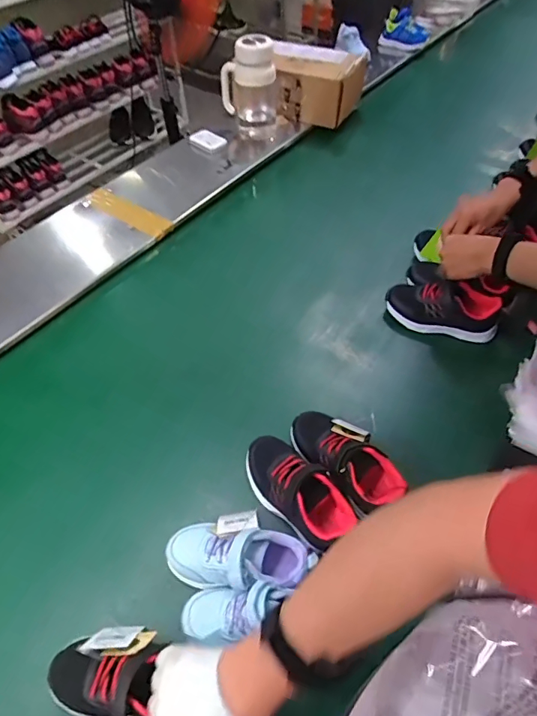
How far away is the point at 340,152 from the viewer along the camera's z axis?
54.98 inches

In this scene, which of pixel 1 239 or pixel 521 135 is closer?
pixel 521 135

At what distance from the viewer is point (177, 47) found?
2337 mm

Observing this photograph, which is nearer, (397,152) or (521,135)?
(521,135)

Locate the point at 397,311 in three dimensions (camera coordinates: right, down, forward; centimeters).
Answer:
(23.6, -8.6, 85.2)

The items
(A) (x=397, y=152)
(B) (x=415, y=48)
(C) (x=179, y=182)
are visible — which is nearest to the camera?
(C) (x=179, y=182)

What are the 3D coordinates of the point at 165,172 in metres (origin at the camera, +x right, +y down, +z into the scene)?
(-0.257, -0.462, 1.155)

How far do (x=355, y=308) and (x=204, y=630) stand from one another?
63.1 cm

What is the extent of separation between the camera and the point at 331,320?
0.87 metres

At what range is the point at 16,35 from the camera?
1.65 meters

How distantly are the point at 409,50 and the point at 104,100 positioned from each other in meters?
1.36

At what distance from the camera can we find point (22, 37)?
5.484ft

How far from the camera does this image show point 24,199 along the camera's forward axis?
201.3 cm

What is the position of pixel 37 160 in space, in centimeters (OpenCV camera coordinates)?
(-99.2, -84.7, 199.5)

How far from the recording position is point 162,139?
255.4 centimetres

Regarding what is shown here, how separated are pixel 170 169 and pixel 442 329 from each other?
75.8cm

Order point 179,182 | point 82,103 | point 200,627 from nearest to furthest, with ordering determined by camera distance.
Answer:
point 200,627 < point 179,182 < point 82,103

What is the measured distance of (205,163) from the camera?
1.18 m

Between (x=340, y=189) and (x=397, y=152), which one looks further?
(x=397, y=152)

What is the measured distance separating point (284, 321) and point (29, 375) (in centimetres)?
57.5

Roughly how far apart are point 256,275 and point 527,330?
0.60m

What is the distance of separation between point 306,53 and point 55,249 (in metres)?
0.99

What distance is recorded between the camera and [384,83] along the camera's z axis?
1931 millimetres
